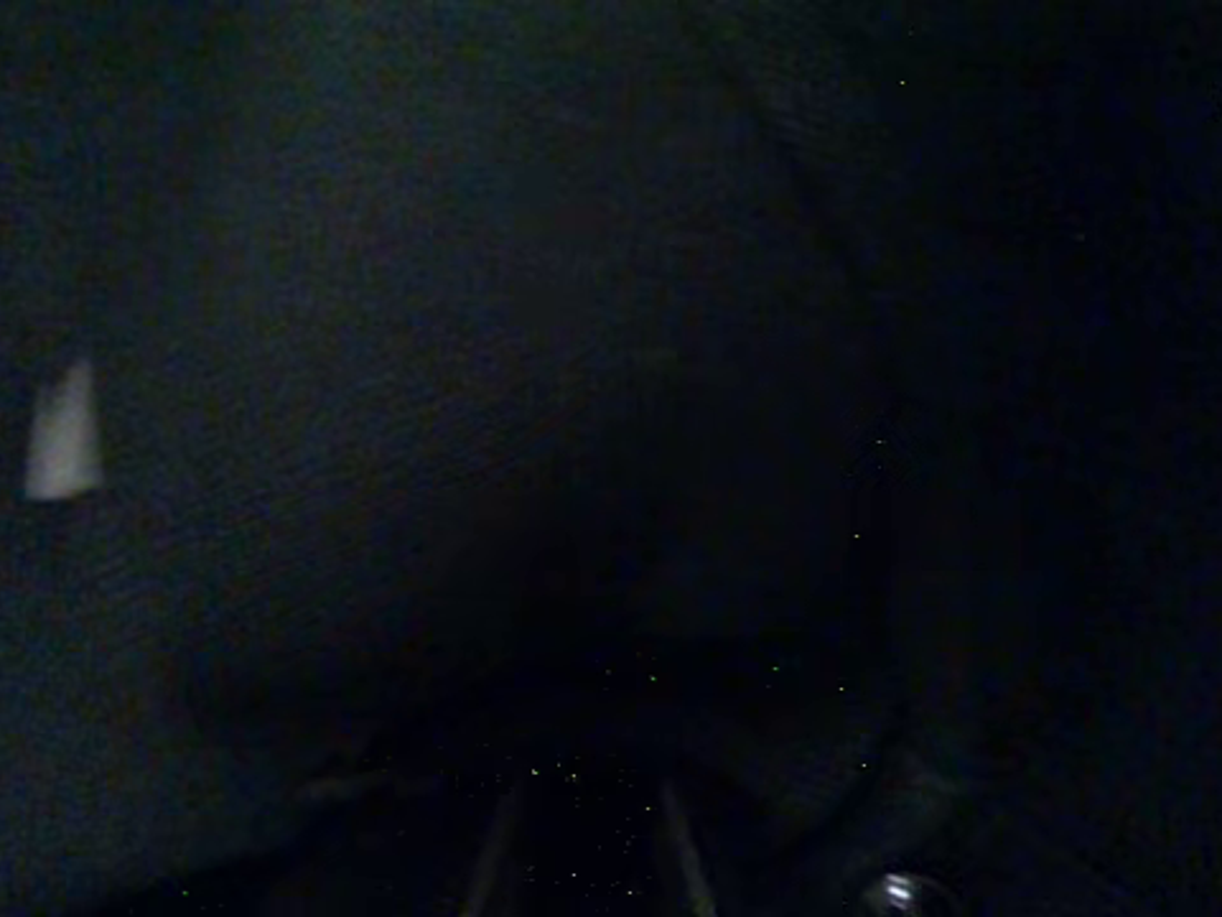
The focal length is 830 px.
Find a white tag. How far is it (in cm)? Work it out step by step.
Position in the image: (64, 436)
Opposite edges: (63, 373), (63, 500)
Apparent span = 500 − 373 = 127 px
Real span ≈ 1.8 cm
Distance from the camera = focal length × real span ÷ apparent span = 830 × 1.8 ÷ 127 = 11.8 cm
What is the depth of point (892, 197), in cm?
11.0
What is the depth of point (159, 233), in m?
0.113
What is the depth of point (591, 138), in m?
0.110
